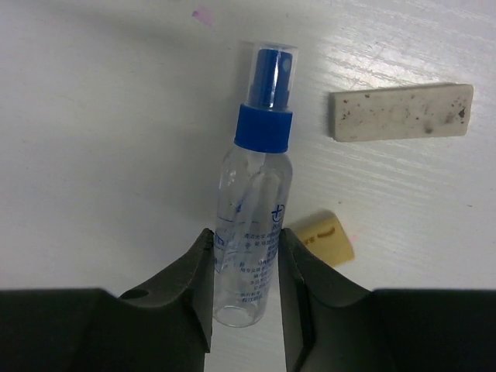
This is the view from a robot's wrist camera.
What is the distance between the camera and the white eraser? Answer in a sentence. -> It's roughly 4.8 inches from the lens.
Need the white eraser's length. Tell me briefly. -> Looks like 2.2 inches.
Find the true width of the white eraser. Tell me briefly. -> 0.8 inches
